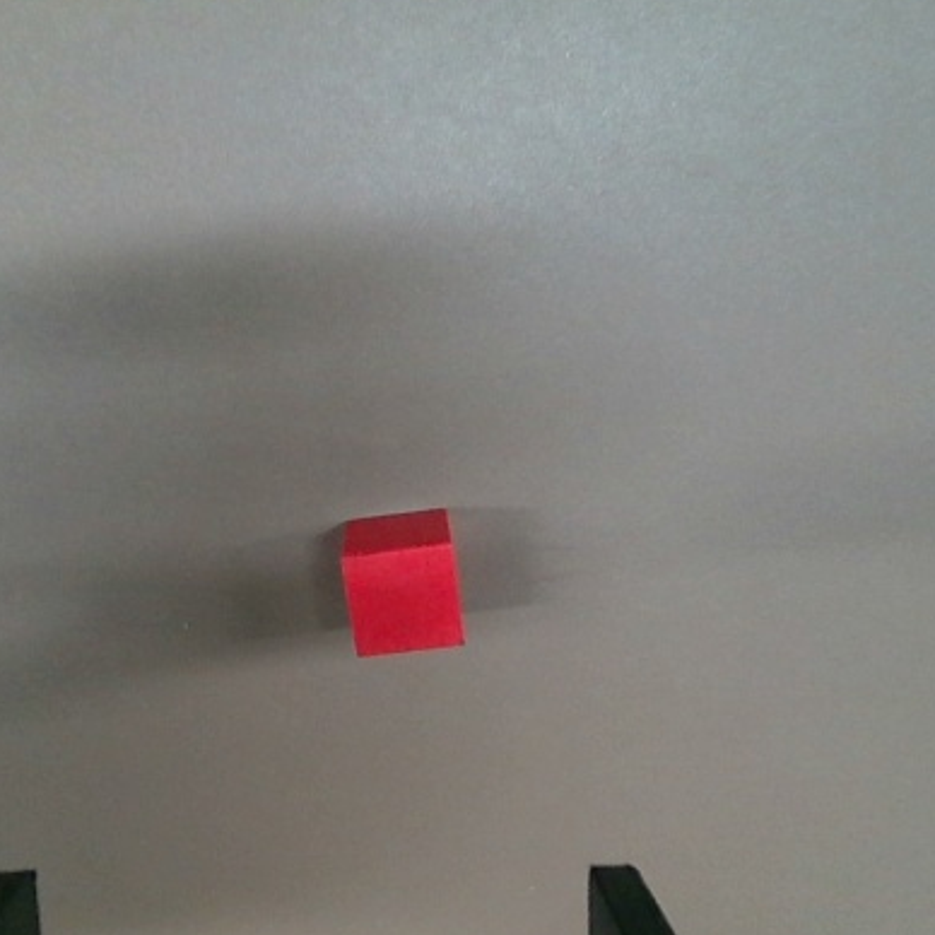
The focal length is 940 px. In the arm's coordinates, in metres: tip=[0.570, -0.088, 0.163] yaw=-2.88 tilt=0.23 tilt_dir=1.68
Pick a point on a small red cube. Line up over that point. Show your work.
Small red cube: at (401, 555)
Where the gripper would land: (352, 590)
Error right in the image ≈ 0.015 m
Error up in the image ≈ 0.011 m
Image right, in the arm's axes = (cos(yaw), sin(yaw)) = (cos(-2.88), sin(-2.88)) = (-0.966, -0.259)
Image up, in the arm's axes = (-sin(yaw), cos(yaw)) = (0.259, -0.966)
Move = error right * image right + error up * image up = 0.015 * (-0.966, -0.259) + 0.011 * (0.259, -0.966) = (-0.012, -0.015) m
New position = tip + move = (0.570, -0.088) + (-0.012, -0.015) = (0.558, -0.103) m
Distance to move = sqrt((-0.012)^2 + (-0.015)^2) = 0.019 m
Lined up already (within 0.02 m)? 0.019 < 0.02, so yes
